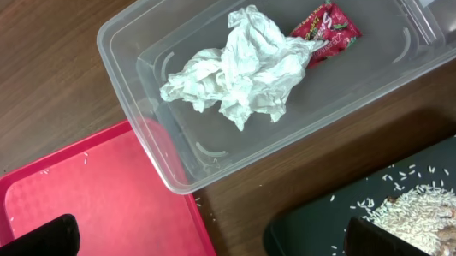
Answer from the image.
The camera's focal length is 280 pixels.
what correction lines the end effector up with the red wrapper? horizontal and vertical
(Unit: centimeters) right 12.7 centimetres, then up 4.6 centimetres
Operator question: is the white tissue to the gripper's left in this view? no
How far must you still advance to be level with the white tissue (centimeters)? about 22.9 centimetres
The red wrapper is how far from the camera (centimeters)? about 30.7 centimetres
